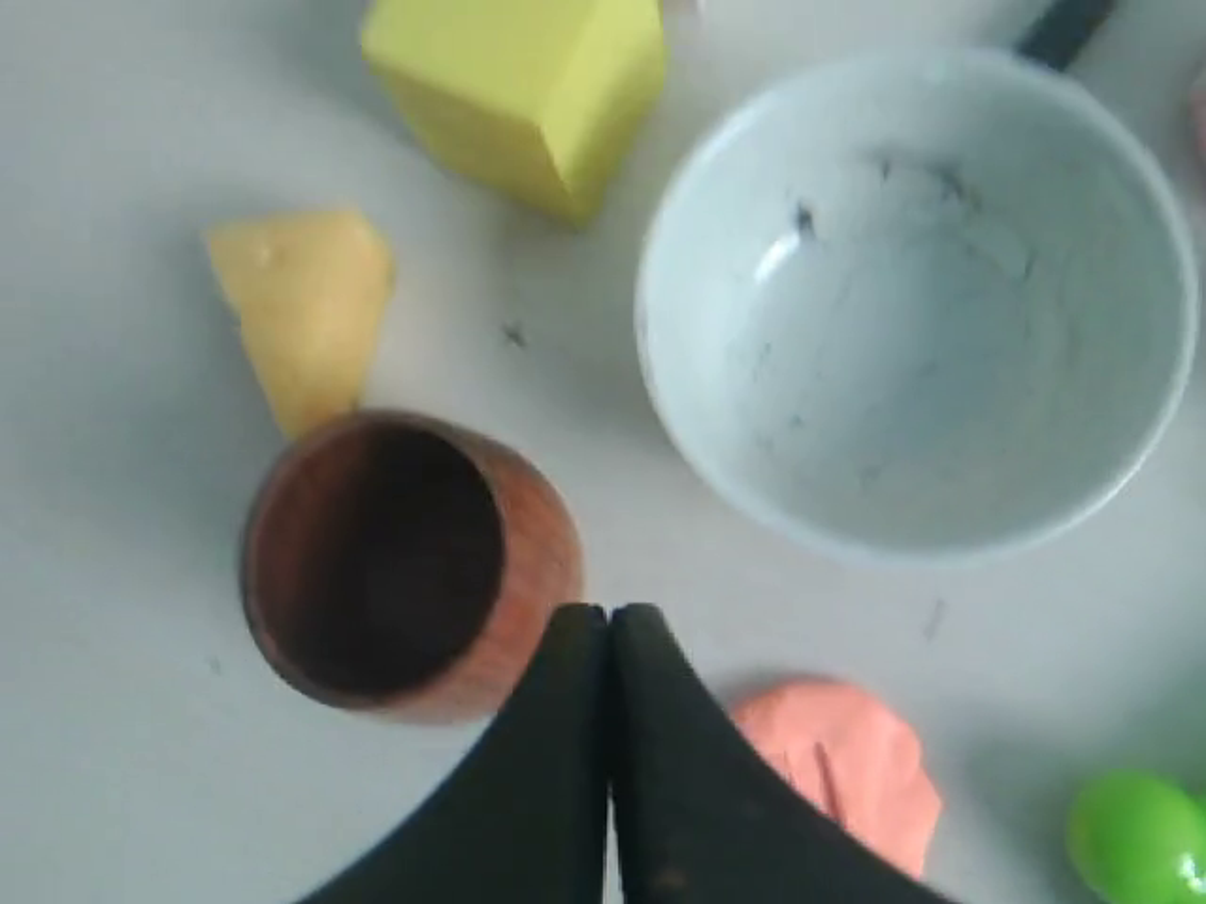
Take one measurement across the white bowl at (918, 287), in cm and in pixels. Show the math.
Actual size ≈ 12.5 cm
Opposite edges: (917, 53), (917, 560)
Size in the image = 560 - 53 = 507 px
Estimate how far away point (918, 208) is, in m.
0.26
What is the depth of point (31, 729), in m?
0.30
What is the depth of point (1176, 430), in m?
0.26
